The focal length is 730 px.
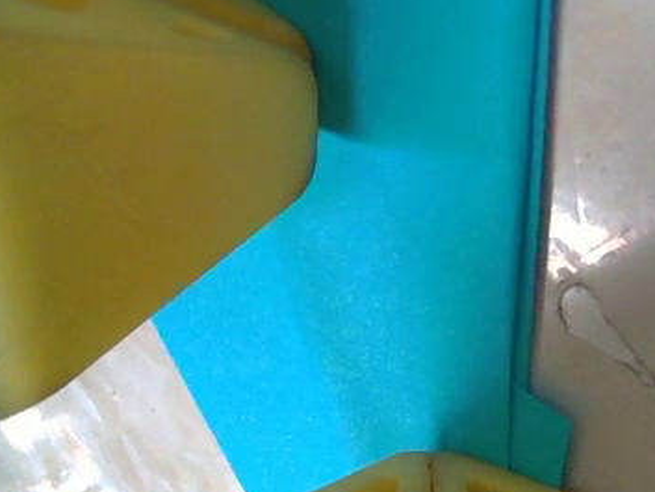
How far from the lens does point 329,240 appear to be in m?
0.092

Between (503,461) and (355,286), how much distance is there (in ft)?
0.089

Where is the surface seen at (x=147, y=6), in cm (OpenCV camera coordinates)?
(-1.7, -2.2, 7.0)

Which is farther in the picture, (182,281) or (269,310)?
(269,310)

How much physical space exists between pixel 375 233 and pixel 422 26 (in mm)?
25

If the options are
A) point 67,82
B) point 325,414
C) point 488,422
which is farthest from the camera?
point 325,414

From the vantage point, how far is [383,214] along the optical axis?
0.084 metres

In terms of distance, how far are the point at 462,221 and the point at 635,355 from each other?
0.071 ft

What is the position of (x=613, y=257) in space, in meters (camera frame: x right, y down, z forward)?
(0.027, 0.001, 0.065)

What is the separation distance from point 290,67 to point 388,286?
2.8 cm

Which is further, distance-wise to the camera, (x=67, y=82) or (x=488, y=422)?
(x=488, y=422)

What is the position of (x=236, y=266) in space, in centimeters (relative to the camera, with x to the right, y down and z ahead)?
(-1.3, 0.3, 11.1)

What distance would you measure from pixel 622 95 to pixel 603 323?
0.022m

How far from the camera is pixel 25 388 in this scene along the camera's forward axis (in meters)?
0.066

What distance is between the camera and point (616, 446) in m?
0.072

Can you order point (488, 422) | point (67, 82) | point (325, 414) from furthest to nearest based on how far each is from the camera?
point (325, 414), point (488, 422), point (67, 82)

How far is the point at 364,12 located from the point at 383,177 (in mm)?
18

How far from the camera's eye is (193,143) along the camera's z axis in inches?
2.69

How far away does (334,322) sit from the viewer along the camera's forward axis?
9.7 centimetres

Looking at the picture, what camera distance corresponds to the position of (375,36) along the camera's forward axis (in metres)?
0.076

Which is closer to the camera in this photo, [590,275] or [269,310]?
[590,275]

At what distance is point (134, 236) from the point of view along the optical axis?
0.067 meters

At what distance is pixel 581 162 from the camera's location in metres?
0.065
